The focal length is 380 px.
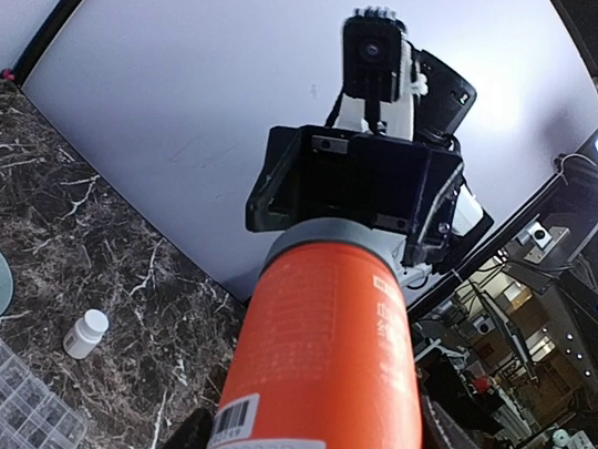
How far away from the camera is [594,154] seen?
63.6 cm

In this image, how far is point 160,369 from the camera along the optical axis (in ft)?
1.487

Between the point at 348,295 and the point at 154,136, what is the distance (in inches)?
27.78

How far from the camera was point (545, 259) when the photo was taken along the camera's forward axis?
721mm

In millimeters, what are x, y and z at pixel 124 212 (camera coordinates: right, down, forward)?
(-317, -22, 643)

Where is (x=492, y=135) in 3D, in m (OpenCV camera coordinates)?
(0.407, -0.187, 0.716)

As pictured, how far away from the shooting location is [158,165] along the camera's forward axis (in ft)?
2.388

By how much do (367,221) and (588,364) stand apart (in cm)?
551.1

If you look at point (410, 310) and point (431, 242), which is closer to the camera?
point (431, 242)

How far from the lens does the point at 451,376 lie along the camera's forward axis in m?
3.217

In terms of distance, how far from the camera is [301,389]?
2.82 inches

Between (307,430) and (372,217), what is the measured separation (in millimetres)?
192

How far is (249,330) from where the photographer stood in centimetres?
9.8

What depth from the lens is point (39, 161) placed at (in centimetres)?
52.2

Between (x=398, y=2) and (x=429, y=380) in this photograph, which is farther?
(x=429, y=380)

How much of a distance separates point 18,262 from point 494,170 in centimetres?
86.2

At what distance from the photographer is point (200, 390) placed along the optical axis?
48.4 cm

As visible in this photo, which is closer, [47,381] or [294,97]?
[47,381]

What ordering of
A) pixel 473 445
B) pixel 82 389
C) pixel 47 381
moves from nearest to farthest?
pixel 473 445 → pixel 47 381 → pixel 82 389

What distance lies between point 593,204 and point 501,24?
1.411 feet

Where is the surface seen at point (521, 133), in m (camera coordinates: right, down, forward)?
(0.481, -0.197, 0.713)

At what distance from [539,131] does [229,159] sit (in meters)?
0.675

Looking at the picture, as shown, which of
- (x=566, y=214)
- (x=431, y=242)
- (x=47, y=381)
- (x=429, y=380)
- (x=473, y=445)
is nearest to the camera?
(x=473, y=445)
